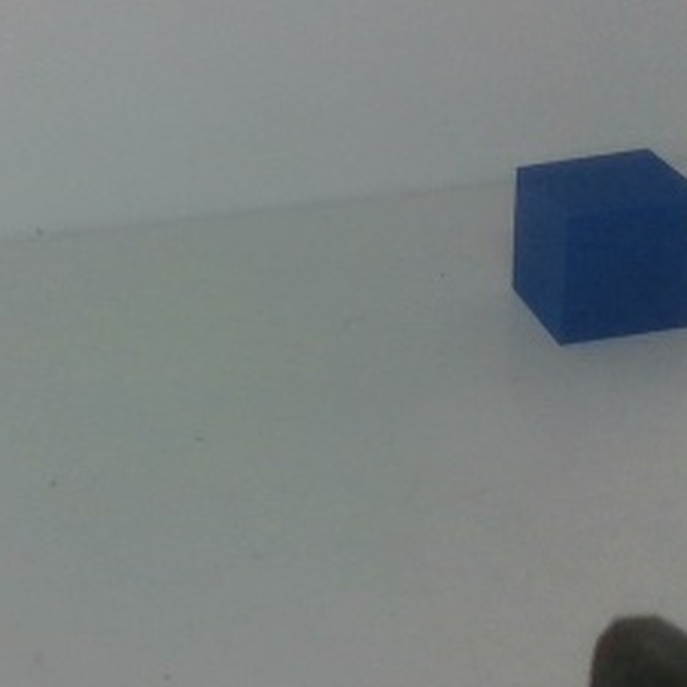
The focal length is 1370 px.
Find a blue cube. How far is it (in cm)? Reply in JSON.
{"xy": [612, 214], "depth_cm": 48.1}
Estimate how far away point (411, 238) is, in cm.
60.7
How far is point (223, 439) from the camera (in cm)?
48.2
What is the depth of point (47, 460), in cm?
48.4
